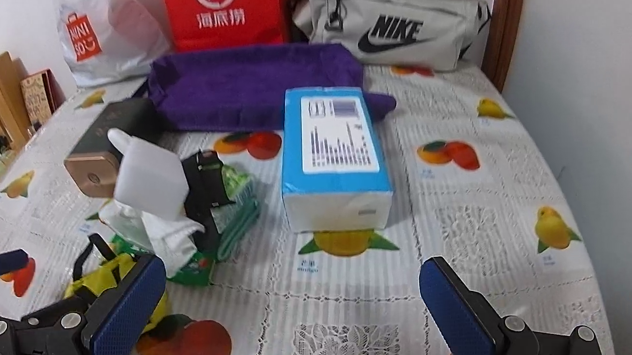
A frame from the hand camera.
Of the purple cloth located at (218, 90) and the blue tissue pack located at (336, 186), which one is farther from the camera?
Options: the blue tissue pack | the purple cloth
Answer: the purple cloth
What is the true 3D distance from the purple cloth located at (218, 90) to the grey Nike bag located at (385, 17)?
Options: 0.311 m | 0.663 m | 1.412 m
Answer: 0.311 m
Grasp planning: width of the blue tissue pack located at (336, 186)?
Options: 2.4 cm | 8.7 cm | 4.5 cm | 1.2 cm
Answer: 8.7 cm
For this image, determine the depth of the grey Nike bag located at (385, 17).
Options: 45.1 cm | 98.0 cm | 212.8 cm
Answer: 45.1 cm
